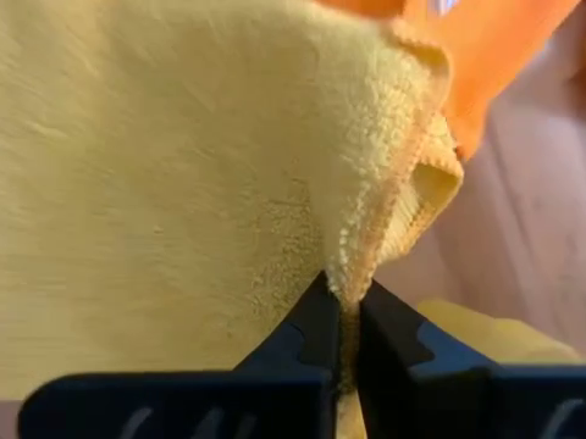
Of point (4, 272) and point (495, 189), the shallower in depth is point (4, 272).
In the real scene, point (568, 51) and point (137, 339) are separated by 23.3cm, point to point.
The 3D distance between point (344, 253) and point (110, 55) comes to 11.4cm.
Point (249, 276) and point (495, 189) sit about 12.4cm from each other.
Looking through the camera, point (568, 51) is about 18.2cm away.
